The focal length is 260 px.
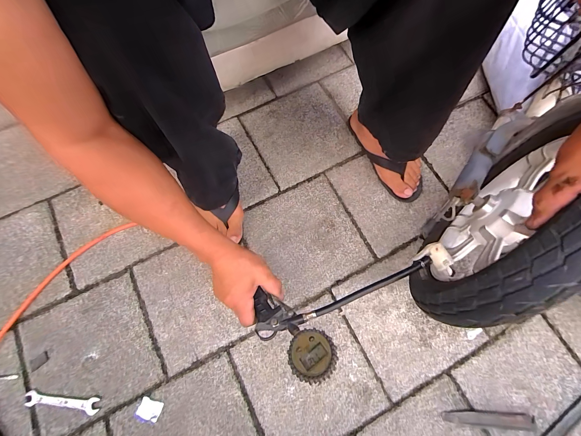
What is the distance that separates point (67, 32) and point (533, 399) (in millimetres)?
876

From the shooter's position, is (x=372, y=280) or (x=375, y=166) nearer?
(x=372, y=280)

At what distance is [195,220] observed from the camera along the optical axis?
381 millimetres

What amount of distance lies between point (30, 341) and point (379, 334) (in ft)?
2.337

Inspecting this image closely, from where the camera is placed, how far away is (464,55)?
319 mm

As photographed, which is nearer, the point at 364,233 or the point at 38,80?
the point at 38,80

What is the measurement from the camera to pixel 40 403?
49.4 cm

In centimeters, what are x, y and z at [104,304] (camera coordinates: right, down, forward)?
(-39.6, 18.5, 55.7)

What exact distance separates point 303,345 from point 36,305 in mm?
582

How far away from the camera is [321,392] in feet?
1.679

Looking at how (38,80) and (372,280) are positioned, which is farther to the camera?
(372,280)

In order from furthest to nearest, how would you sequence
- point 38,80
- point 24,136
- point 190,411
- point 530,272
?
point 24,136
point 190,411
point 530,272
point 38,80

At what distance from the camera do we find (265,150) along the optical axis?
0.671 meters

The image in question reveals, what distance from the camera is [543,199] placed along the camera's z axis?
0.870 ft

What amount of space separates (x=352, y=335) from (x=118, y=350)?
0.481 meters

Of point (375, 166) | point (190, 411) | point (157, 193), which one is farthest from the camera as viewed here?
point (375, 166)

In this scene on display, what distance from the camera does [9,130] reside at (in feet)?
2.326

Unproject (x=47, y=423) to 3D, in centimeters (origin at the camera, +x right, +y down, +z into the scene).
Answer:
(-45.6, 38.5, 48.9)

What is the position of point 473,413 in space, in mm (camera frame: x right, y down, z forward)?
(349, 373, 499)

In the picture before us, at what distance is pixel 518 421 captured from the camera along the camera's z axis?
0.494 m

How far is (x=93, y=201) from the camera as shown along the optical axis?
62.3 cm

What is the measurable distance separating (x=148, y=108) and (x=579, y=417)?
2.952 feet

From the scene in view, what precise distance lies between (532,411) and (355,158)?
624 mm
